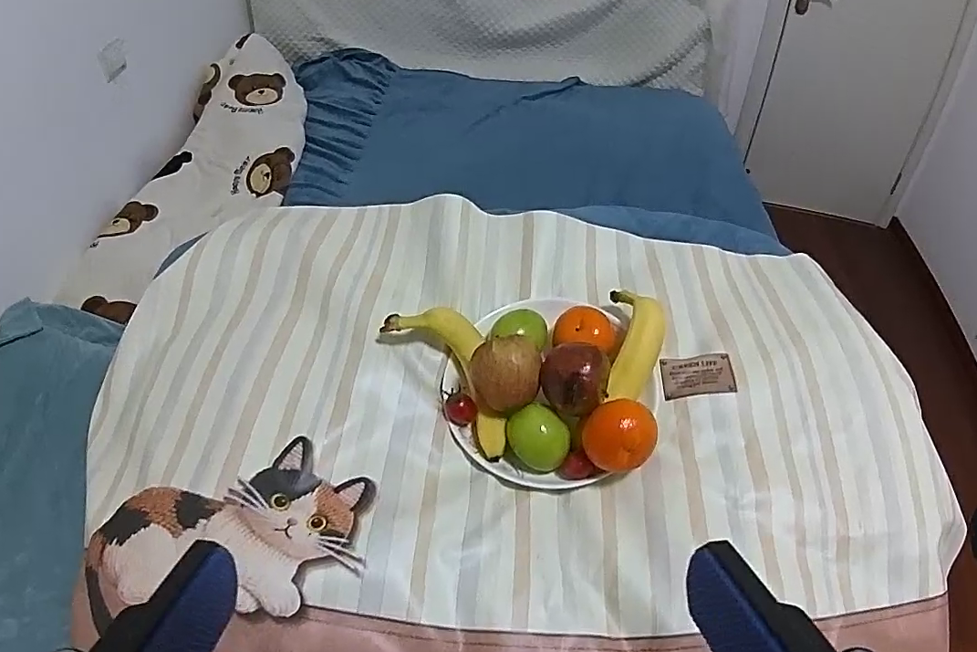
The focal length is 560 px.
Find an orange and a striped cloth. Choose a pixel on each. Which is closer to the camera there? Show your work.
Orange: at (619, 431), depth: about 43.0 cm
Striped cloth: at (250, 344), depth: about 52.6 cm
Comparison: 43.0 < 52.6
Closer to the camera: orange
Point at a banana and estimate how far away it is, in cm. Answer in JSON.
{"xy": [635, 361], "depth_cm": 48.8}
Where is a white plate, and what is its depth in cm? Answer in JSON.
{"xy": [548, 308], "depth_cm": 56.2}
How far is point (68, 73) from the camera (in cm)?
78.6
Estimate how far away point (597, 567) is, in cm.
42.5
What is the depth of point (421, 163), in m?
1.25
